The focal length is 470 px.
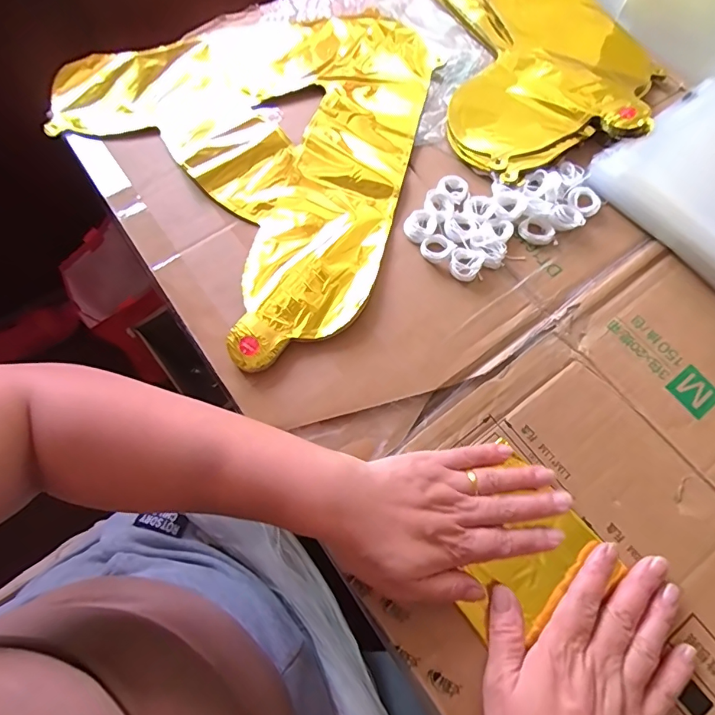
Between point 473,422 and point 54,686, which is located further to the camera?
point 473,422

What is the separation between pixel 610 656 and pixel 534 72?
517 mm

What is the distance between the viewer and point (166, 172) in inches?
17.59

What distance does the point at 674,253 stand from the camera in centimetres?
41.7

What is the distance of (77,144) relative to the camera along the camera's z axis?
1.576 feet

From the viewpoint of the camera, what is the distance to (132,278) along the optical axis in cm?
101.7

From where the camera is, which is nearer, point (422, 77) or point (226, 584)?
point (226, 584)

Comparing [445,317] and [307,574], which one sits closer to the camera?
[445,317]

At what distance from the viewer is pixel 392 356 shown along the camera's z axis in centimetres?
37.8

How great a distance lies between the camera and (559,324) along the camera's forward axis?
38.9 cm

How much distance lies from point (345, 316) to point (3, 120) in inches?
17.05

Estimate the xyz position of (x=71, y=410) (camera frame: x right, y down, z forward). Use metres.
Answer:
(-0.162, 0.030, 0.271)

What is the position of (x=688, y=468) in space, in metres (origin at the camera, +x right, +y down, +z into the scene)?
(0.245, 0.082, 0.345)

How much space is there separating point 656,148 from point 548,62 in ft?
0.506

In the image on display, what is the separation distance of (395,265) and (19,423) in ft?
0.939

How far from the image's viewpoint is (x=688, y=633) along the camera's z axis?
311 millimetres

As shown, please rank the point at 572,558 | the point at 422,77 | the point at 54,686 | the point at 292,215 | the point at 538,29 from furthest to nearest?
the point at 538,29
the point at 422,77
the point at 292,215
the point at 572,558
the point at 54,686

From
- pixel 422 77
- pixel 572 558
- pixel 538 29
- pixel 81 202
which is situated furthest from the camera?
pixel 81 202

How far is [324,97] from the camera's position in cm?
46.5

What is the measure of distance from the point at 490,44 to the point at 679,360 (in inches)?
15.63

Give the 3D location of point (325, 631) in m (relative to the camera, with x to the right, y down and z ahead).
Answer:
(-0.031, 0.271, 0.474)

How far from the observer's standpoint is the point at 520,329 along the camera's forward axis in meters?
0.389

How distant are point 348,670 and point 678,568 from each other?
1.039ft
